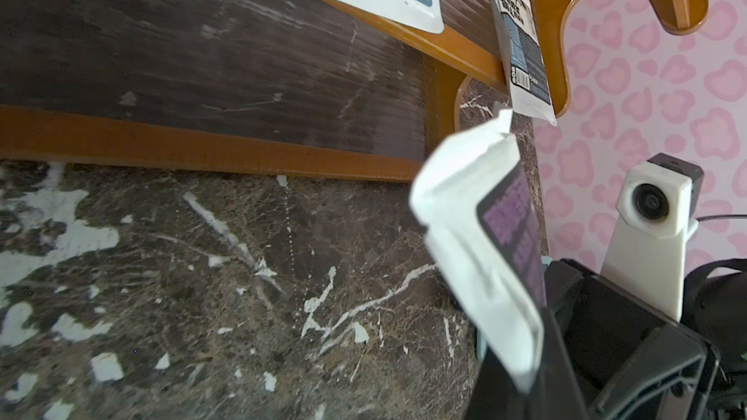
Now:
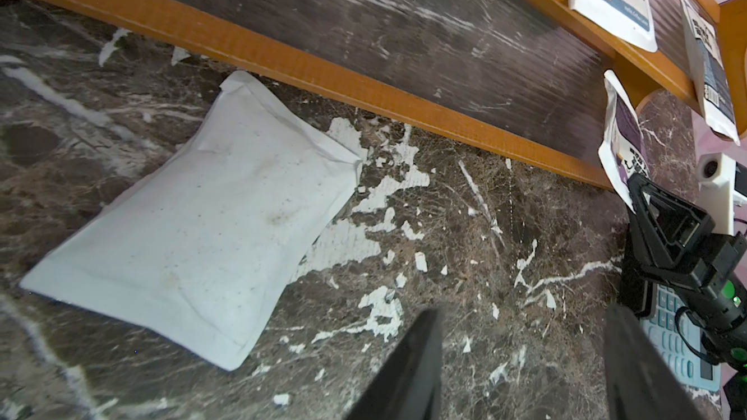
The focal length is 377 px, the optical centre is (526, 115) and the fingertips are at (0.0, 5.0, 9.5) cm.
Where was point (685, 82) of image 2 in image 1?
[492, 65]
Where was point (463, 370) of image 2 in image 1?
out of view
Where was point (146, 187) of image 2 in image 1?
out of view
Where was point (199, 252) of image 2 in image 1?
out of view
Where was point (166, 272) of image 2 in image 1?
out of view
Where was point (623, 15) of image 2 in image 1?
out of view
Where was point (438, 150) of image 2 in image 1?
[137, 186]
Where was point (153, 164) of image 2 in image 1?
out of view
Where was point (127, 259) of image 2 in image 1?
out of view
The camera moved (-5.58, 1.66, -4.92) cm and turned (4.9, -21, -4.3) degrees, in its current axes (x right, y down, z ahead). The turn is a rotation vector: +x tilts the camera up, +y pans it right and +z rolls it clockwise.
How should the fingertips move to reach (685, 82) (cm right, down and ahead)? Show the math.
Match in image 1: (492, 65)
Lens distortion: small
Corrected for the turn = (492, 65) rotated by (-4.9, 21, 4.3) degrees = (635, 99)
Shift in x = 635 − 685 = -50 px
Pixels from centre = 635 − 526 = 109 px
Depth = (focal length × move right − pixels from centre × move ahead) / shift = (377 × (-5.58) − 109 × (-4.92)) / (-50) = (-2103.66 − (-536.28)) / (-50) = -1567.38 / (-50) = 31.3 cm
Right of the camera = (x − centre x) × depth / focal length = (685 − 526) × 31.3 / 377 = 13.2 cm
Down from the camera = (y − centre y) × depth / focal length = (82 − 115) × 31.3 / 377 = -2.7 cm
From the fingertips = (right, down, depth) − fingertips = (13.2, -2.7, 31.3) − (0.0, 5.0, 9.5) = (13.2, -7.7, 21.8) cm
Would the fingertips close on that exact spot? no
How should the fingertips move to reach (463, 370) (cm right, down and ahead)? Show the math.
Match in image 1: out of view, so can't triangulate
Depth by eye ≈ 29.1 cm
Right of the camera ≈ -4.8 cm
Down from the camera ≈ 18.4 cm
From the fingertips = (right, down, depth) − fingertips = (-4.8, 18.4, 29.1) − (0.0, 5.0, 9.5) = (-4.8, 13.4, 19.6) cm
Would the fingertips close on that exact spot? no
